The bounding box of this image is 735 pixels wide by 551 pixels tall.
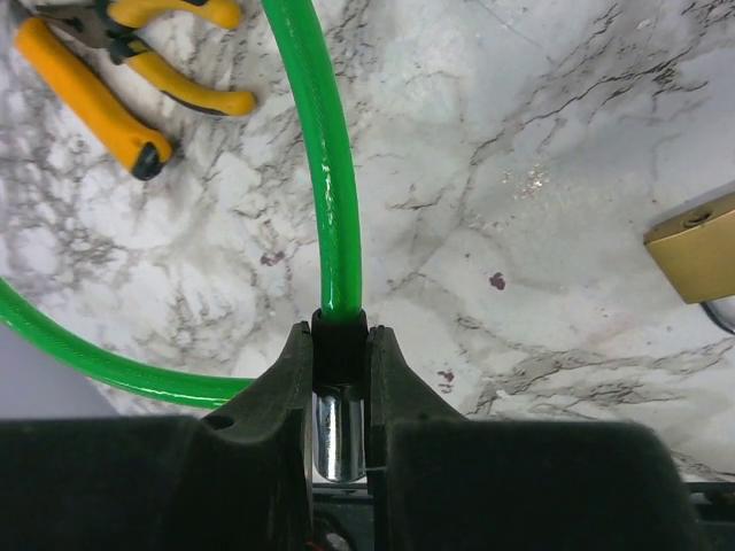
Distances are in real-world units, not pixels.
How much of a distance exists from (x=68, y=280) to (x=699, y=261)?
550 millimetres

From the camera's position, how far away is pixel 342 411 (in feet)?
0.421

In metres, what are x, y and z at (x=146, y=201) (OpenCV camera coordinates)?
(-0.164, -0.056, 0.327)

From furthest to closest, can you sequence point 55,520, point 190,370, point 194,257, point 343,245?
point 190,370, point 194,257, point 343,245, point 55,520

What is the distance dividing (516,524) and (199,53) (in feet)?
0.854

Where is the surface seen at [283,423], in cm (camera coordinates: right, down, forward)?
(-1.5, 2.4, 7.4)

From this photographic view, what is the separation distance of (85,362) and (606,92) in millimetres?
214

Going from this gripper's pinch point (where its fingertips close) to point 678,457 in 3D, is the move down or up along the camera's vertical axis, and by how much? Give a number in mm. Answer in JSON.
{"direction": "down", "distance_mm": 69}

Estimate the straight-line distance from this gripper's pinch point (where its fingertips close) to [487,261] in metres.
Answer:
0.093

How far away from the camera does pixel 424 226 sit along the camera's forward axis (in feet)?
0.724

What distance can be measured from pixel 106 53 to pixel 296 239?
0.157m

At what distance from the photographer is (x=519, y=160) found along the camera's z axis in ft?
0.593

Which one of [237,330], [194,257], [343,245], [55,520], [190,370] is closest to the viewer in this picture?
[55,520]

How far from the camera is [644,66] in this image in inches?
5.70

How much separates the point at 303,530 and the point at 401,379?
3.6 centimetres

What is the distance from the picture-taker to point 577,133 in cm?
16.5

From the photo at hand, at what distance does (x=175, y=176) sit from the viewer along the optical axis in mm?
294

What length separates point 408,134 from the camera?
0.651 ft

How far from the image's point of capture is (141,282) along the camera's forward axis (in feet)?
1.309

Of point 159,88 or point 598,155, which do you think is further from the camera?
point 159,88

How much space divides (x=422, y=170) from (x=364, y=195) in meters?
0.036

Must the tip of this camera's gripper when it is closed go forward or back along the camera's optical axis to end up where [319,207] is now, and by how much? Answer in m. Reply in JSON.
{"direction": "back", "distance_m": 0.022}

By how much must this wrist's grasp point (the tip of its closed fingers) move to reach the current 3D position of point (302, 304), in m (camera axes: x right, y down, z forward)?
(-0.040, -0.002, 0.152)

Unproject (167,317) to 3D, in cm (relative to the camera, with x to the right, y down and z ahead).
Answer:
(-18.6, 3.5, 41.0)

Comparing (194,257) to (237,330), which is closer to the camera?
(194,257)

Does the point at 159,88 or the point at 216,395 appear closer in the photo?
the point at 216,395

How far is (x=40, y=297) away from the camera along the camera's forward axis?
55.7 cm
